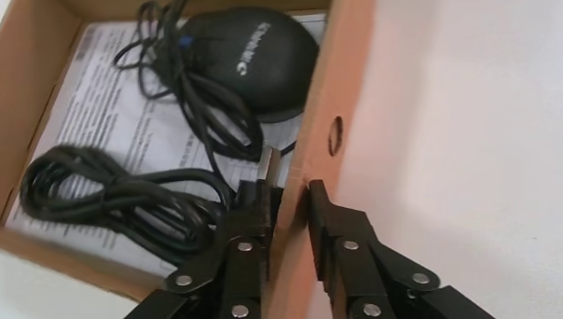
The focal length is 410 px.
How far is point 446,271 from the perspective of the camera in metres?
0.176

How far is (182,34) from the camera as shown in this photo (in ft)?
0.742

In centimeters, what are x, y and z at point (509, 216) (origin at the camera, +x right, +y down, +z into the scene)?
(9.7, 2.5, 17.4)

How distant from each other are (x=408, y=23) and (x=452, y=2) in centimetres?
2.3

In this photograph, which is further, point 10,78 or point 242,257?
point 10,78

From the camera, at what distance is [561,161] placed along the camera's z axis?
17.3cm

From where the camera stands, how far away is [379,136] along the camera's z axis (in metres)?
0.206

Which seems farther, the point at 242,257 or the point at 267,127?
the point at 267,127

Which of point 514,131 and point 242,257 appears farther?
point 514,131

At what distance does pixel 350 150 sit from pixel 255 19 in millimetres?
82

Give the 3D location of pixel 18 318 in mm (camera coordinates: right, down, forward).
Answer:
(-179, 108, 261)

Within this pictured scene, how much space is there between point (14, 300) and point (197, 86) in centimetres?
20.3

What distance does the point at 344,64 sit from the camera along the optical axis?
0.175 m

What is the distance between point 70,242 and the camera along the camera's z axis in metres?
0.251

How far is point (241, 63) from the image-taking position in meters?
0.204

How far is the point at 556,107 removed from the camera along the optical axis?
180 millimetres

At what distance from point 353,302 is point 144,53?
234mm

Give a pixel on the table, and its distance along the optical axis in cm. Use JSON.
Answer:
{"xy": [514, 128], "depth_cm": 18.4}
